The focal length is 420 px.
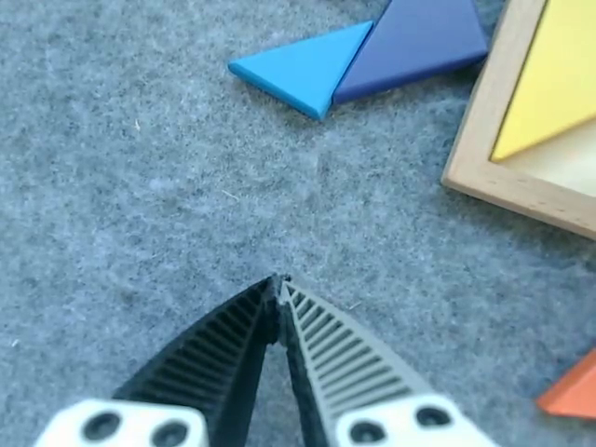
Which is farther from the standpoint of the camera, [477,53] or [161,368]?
[477,53]

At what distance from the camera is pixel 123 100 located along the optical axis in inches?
5.61

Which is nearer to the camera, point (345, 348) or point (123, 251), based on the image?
point (345, 348)

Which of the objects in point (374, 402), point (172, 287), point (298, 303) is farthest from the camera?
point (172, 287)

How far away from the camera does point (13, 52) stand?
0.488 feet

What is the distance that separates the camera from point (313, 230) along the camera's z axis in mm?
132

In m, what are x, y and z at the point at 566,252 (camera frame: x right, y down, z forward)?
(0.078, 0.008, 0.123)

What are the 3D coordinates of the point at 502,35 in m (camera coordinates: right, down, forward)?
(0.057, -0.052, 0.118)

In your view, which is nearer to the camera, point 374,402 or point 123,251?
point 374,402

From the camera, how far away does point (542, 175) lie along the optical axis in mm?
120

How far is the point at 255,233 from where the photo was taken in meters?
0.135

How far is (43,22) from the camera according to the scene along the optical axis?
0.485 ft

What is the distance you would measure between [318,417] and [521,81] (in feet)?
0.334

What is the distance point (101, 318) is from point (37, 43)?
0.098m

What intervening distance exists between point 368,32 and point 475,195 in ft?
0.190

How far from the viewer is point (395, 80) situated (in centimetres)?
12.5

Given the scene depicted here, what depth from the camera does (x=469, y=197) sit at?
12.8 cm

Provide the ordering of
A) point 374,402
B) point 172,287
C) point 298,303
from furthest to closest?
point 172,287
point 298,303
point 374,402

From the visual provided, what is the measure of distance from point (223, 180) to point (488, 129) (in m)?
0.081

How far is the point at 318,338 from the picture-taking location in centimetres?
9.8

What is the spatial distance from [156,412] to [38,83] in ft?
0.419

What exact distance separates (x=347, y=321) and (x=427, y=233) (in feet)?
0.140

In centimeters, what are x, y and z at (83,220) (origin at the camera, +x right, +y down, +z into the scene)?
(-7.2, -0.1, 14.2)
